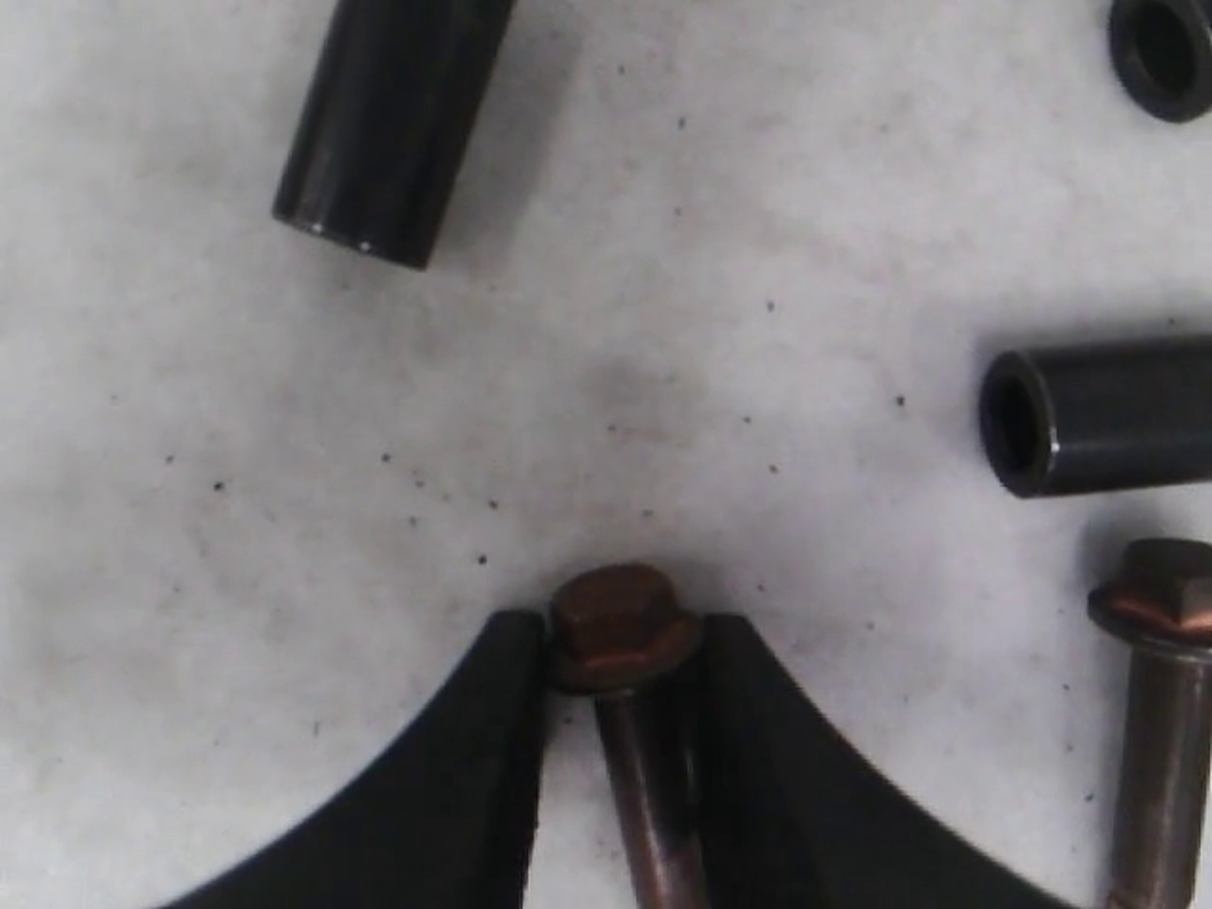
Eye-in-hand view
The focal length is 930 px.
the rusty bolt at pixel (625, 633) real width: 1.7 centimetres
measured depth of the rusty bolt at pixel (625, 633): 10.6 centimetres
